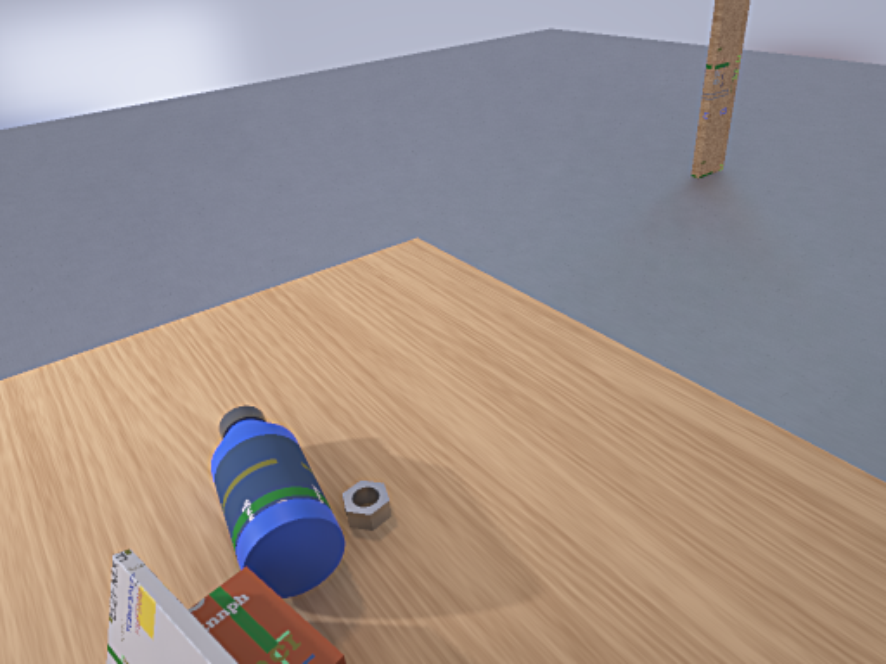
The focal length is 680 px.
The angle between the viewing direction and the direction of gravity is 59°.
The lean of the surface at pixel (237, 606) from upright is 90°.
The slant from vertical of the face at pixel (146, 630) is 21°.
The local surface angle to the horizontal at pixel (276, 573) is 90°.
